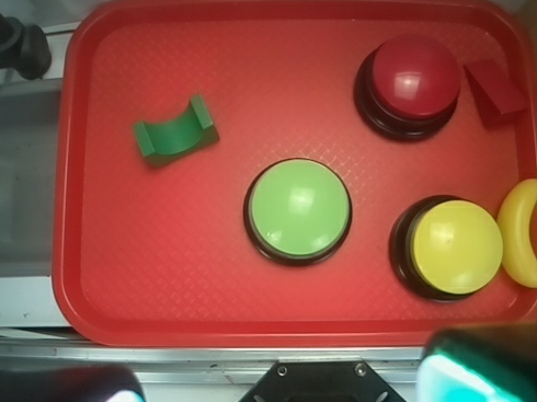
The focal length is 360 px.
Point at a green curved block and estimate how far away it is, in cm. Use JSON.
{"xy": [176, 130], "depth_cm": 30.2}
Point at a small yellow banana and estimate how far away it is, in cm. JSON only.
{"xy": [525, 232], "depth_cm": 28.2}
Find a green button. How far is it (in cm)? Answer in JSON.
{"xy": [296, 206], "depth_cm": 27.2}
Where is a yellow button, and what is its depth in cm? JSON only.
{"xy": [455, 245], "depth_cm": 26.9}
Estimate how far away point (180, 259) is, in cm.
30.3
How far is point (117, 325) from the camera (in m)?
0.293
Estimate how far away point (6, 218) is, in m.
0.303
